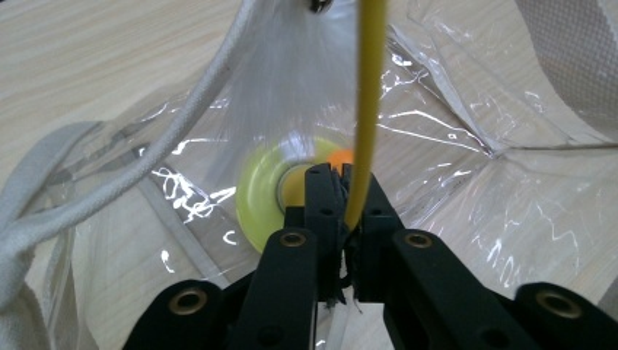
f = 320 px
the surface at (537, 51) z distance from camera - 13.6 cm
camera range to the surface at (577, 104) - 12.8 cm
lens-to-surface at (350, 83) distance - 27.6 cm
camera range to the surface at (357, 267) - 8.6 cm
